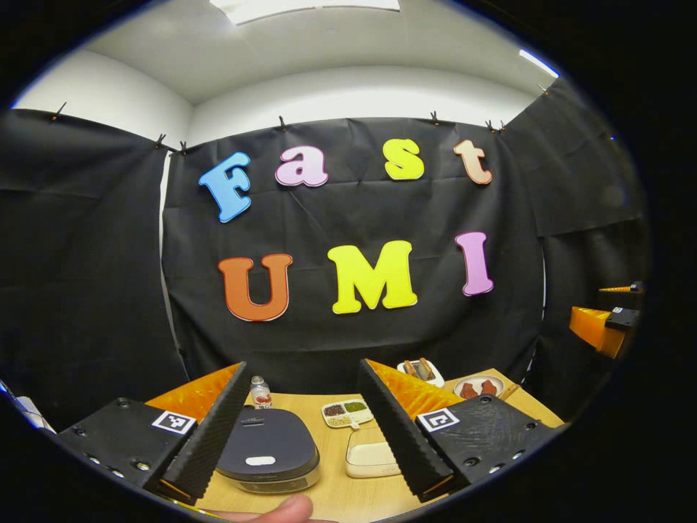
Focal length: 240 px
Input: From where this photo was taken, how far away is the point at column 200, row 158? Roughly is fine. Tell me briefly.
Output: Approximately 84 centimeters.
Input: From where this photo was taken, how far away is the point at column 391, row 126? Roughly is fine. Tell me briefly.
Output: Approximately 93 centimeters.
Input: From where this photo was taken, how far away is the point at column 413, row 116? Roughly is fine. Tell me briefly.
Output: Approximately 96 centimeters.
